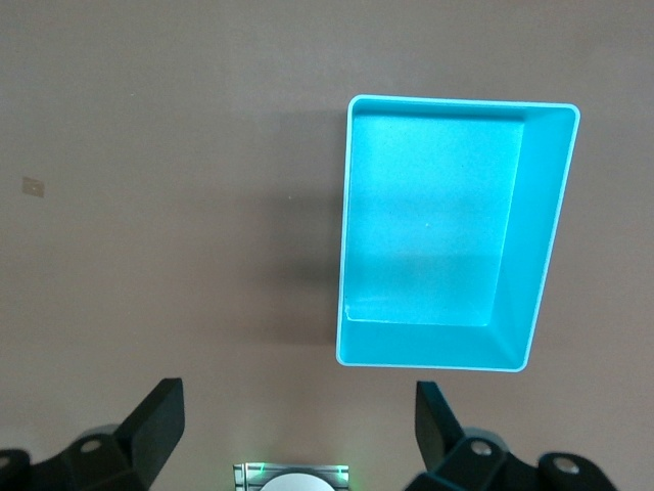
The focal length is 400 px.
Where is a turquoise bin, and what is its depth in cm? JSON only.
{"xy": [455, 183], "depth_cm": 52.7}
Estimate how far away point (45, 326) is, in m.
0.599
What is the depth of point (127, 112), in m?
0.505
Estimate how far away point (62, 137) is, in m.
0.515
